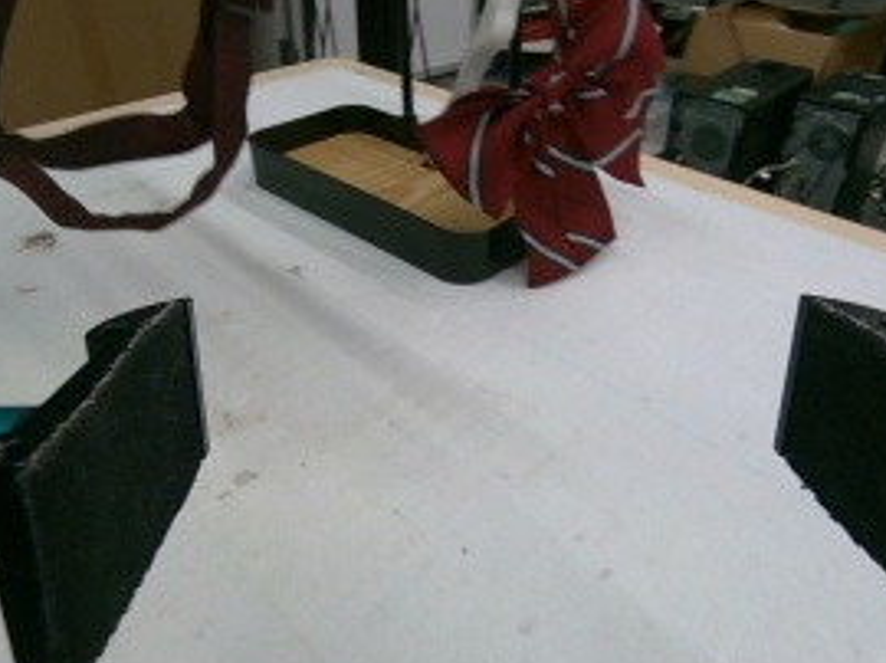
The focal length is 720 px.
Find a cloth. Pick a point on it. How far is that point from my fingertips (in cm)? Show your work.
Where the fingertips would meet: at (473, 349), depth ≈ 11.2 cm
Cloth: at (520, 142), depth ≈ 33.4 cm
Forward = object depth - fingertip depth = 33.4 - 11.2 = 22.2 cm
Right of the fingertips ≈ 3.9 cm
Down from the fingertips ≈ -8.3 cm
Straight-line distance = sqrt(forward^2 + right^2 + down^2) = sqrt(22.2^2 + 3.9^2 + (-8.3)^2) = 24.0 cm
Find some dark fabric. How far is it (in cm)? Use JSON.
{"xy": [214, 86], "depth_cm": 20.4}
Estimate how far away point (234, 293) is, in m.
0.359
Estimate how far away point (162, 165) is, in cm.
49.6
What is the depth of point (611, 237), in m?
0.378
